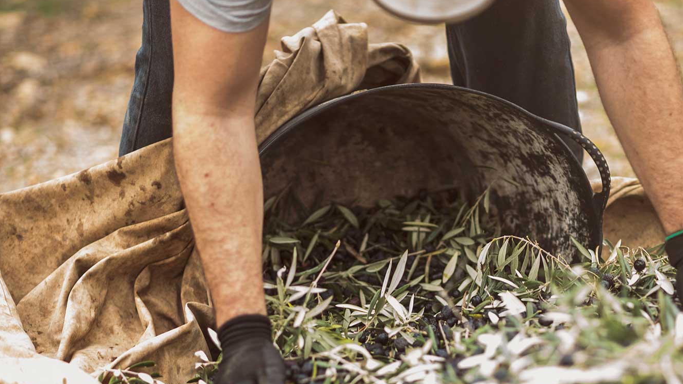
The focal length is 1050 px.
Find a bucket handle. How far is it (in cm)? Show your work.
Position in the image: (589, 151)
Edges: (524, 110), (610, 192)
Apparent size = √((610 − 524)² + (192 − 110)²) = 119 px
Real size ≈ 15.3 cm
Distance = focal length × real size ÷ apparent size = 1050 × 15.3 ÷ 119 = 135.0 cm
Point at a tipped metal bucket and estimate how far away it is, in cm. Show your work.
Position in the image: (439, 157)
Edges: (272, 136), (610, 182)
Apparent size = √((610 − 272)² + (182 − 136)²) = 341 px
Real size ≈ 50.0 cm
Distance = focal length × real size ÷ apparent size = 1050 × 50.0 ÷ 341 = 154.0 cm
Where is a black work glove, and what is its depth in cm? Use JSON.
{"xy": [247, 374], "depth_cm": 114.4}
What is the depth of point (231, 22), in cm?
113.6
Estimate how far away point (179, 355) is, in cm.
135.3
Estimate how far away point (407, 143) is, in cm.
161.8
